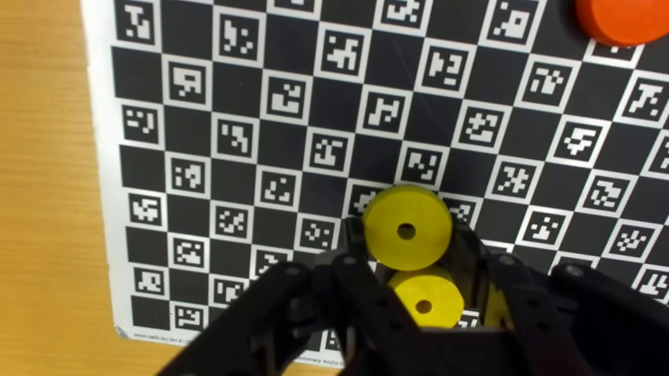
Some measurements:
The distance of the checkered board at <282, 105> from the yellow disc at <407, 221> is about 7.0 cm.
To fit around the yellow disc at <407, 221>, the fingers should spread 3.5 cm.
